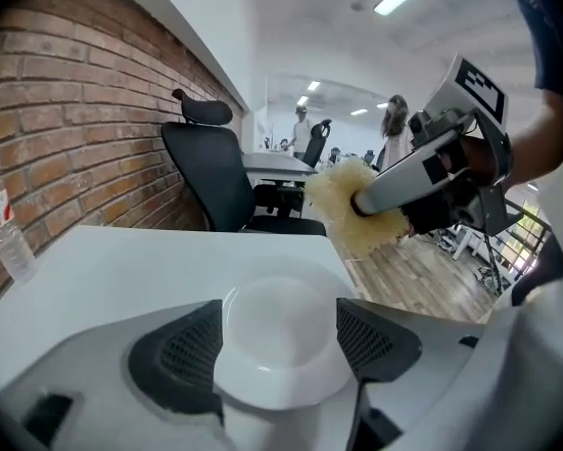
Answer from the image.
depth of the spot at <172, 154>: 17.1 inches
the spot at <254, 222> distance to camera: 37.7 inches
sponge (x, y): <348, 211>
